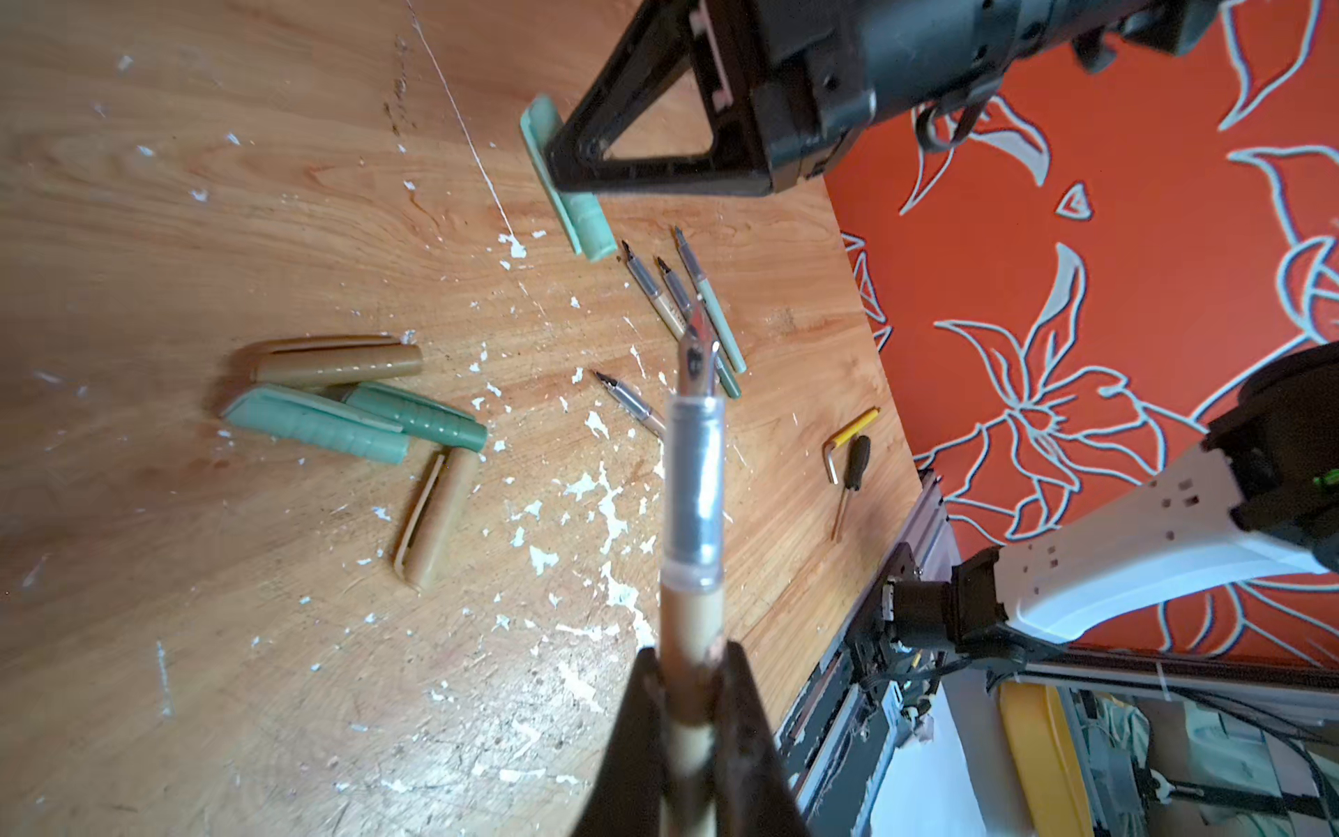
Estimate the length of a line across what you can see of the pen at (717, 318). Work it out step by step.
Actual size ≈ 12.6 cm
Edges: (675, 226), (742, 372)
Size in the image = √((742 - 675)² + (372 - 226)²) = 161 px
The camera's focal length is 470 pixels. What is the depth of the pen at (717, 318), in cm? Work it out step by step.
Distance = focal length × actual size / size in the image = 470 × 12.6 / 161 = 36.8 cm
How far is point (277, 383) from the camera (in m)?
0.17
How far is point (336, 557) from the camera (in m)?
0.18
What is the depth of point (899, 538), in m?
0.59
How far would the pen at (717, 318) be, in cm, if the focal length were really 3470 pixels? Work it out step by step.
Distance = focal length × actual size / size in the image = 3470 × 12.6 / 161 = 271.6 cm
